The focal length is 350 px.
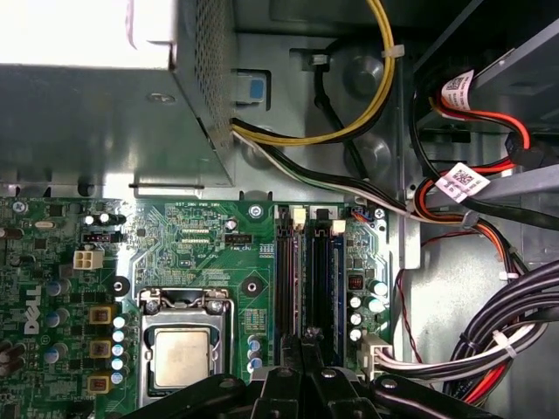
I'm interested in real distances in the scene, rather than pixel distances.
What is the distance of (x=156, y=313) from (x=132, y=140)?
0.373 feet

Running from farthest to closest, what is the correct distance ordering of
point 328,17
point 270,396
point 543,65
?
point 328,17
point 543,65
point 270,396

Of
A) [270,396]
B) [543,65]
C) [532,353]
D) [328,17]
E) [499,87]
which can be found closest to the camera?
[270,396]

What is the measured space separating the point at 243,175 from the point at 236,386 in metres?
0.14

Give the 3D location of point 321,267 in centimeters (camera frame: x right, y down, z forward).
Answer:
(2.4, 2.9, 19.0)

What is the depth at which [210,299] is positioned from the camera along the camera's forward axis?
194mm

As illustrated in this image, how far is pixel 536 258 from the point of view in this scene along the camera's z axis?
0.16 metres

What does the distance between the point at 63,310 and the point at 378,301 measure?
6.93 inches

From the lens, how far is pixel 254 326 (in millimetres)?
197

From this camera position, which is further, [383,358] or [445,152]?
[445,152]

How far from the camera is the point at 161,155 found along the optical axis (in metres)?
0.13

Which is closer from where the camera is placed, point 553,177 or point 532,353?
point 553,177

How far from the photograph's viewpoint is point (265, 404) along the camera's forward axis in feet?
0.27

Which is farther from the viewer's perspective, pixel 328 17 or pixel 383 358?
pixel 328 17

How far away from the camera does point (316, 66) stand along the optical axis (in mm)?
220

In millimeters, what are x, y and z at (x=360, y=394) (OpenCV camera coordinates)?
(23, 50, 95)

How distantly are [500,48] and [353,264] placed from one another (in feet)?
0.41

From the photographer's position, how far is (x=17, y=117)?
87 mm

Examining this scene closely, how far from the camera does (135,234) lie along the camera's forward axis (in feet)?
0.65

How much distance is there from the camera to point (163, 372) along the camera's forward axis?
187mm

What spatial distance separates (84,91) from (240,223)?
0.443 ft

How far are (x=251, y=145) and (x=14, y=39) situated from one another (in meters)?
0.14

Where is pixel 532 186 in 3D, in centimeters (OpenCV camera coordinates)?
(8.3, -0.9, 11.1)
